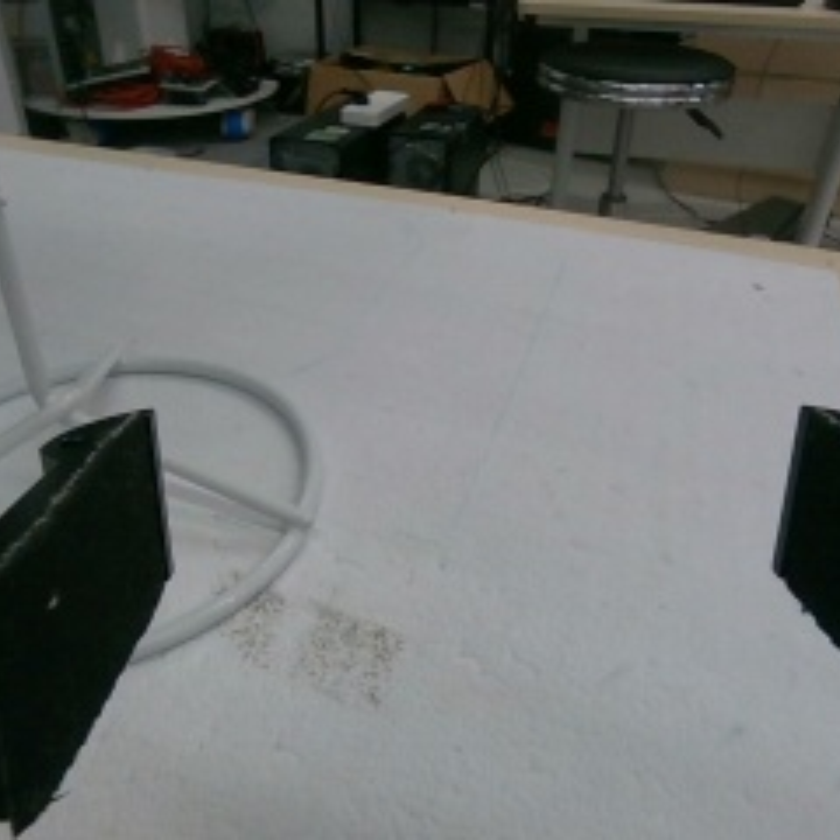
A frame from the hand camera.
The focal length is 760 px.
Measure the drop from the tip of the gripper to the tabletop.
About 2.9 in

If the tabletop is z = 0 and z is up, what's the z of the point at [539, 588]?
About 0.0 in

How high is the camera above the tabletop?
About 5.7 in

